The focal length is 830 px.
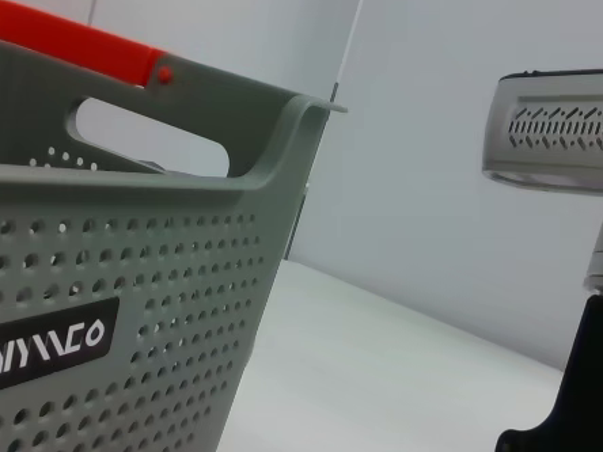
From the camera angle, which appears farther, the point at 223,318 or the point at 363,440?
the point at 363,440

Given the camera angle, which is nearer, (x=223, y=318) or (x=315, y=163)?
(x=223, y=318)

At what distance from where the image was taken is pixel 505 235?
33.40 inches

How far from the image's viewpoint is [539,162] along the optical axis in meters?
0.291

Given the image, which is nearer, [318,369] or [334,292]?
[318,369]

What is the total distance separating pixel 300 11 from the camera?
79.3 centimetres

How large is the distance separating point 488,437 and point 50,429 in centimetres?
39.0

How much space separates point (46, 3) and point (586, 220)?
1.774ft

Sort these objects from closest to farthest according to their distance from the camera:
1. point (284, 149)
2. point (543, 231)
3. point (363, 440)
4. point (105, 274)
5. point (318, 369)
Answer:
1. point (105, 274)
2. point (284, 149)
3. point (363, 440)
4. point (318, 369)
5. point (543, 231)

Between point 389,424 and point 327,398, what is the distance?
0.045 metres

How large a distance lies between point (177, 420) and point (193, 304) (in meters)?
0.055

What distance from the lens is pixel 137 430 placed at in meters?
0.315

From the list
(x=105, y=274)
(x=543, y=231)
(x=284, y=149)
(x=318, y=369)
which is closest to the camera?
(x=105, y=274)

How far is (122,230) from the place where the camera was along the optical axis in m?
0.264

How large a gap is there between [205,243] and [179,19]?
0.382 m

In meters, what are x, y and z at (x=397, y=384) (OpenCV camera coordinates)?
(0.074, 0.123, 0.636)

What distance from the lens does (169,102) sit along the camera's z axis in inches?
17.76

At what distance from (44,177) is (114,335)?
0.080m

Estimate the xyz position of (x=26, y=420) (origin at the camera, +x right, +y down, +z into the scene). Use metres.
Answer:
(-0.085, 0.060, 0.254)

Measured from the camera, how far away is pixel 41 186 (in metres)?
0.223

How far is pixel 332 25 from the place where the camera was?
851mm

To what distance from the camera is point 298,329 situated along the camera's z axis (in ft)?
2.296

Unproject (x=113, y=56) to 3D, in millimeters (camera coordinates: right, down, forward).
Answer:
(-106, -96, 469)
